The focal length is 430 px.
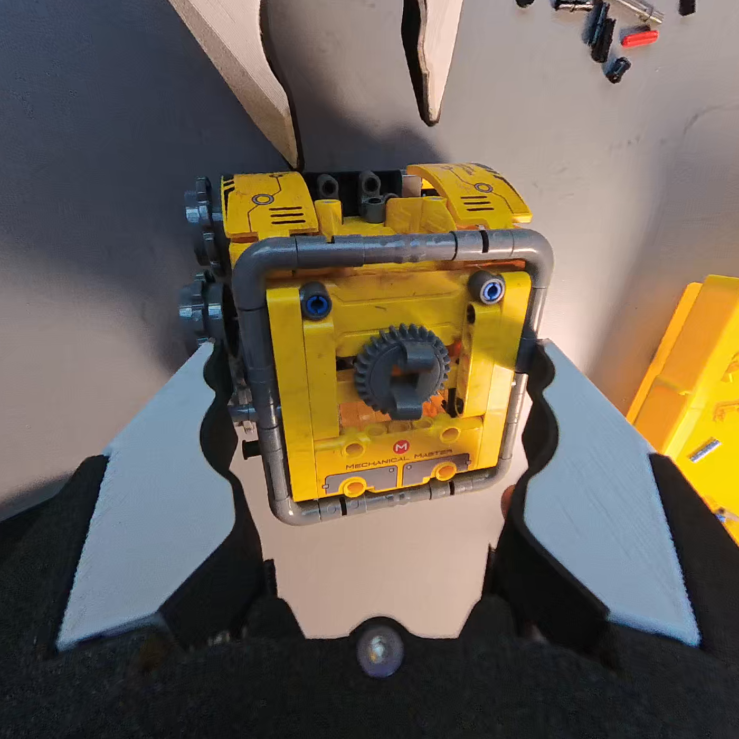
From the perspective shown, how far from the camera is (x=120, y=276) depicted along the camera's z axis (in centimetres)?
20.5

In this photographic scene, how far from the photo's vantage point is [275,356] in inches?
4.50

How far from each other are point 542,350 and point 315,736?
10.3cm

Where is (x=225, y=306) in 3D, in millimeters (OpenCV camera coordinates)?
(-52, -23, 156)

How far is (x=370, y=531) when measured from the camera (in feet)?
0.970

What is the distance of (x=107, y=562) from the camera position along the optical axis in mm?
66

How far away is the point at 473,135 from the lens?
205 millimetres

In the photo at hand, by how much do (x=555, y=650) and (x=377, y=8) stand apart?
0.742 ft

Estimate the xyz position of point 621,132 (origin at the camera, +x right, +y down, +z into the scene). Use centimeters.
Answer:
(13.0, -12.2, 21.6)

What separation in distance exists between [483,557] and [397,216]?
0.277 meters

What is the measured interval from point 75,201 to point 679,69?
29.2 centimetres

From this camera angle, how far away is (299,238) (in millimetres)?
106

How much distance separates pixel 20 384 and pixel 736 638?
0.275 metres

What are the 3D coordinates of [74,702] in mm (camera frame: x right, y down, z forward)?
(-35, 39, 51)

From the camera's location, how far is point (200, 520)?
0.239 ft

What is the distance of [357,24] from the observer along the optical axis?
7.10 inches

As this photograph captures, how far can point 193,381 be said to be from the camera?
0.109 metres

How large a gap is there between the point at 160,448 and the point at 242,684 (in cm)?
5.2
